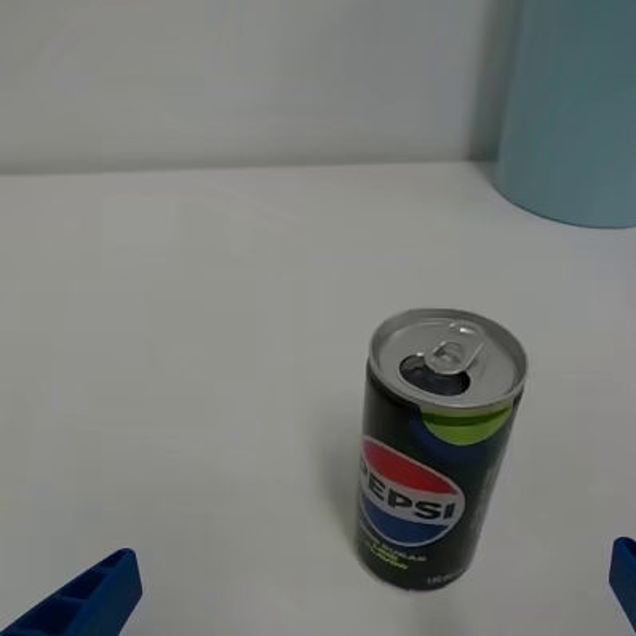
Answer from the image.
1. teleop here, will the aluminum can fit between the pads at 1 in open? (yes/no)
no
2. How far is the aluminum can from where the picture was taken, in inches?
It's roughly 7.8 in from the lens.
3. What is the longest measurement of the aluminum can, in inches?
Estimated 4.3 in.
